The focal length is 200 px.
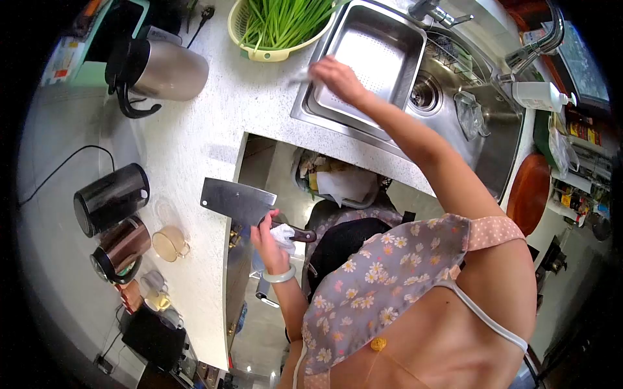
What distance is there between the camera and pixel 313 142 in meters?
0.443

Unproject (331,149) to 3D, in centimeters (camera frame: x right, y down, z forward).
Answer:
(2.4, -11.7, 45.0)

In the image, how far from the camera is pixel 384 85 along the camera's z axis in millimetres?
493

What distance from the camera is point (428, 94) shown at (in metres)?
0.655

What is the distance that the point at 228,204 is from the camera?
0.403 m

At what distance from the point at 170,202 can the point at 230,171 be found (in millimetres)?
244

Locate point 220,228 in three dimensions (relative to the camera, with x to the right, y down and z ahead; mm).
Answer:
(-283, 80, 507)

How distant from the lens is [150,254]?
0.538 m

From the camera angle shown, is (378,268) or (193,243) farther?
(193,243)

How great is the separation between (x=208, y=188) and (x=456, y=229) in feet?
1.488

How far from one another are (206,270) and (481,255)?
70.5 centimetres

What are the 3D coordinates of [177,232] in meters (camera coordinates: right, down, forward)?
(-0.440, 0.098, 0.490)

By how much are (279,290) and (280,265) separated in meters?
0.054

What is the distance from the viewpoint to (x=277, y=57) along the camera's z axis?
12.19 inches

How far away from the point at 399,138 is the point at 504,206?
606 mm

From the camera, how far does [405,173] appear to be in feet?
1.565

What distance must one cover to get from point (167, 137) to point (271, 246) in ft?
1.388

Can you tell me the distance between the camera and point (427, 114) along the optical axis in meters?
0.627

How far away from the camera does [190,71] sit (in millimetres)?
345
